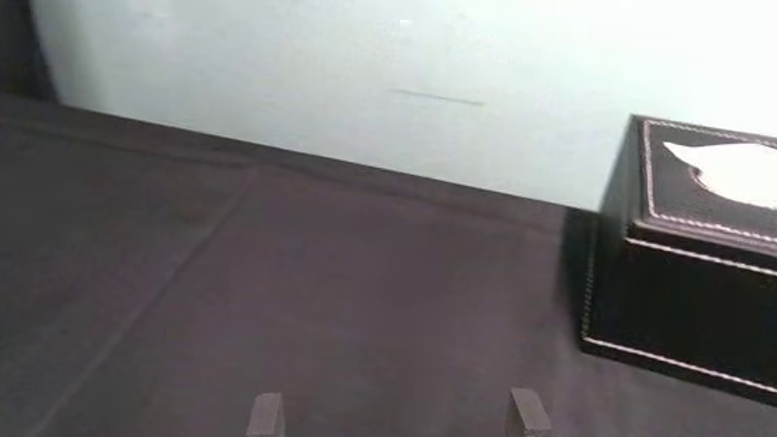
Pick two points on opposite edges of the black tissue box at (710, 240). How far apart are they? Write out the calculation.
Physical size ≈ 14.4 cm
Endpoints: (688, 378), (728, 132)
Size in pixels = sqrt((728 - 688)^2 + (378 - 132)^2) = 249 px
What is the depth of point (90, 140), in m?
0.504
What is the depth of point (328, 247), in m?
0.393
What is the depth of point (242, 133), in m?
0.844
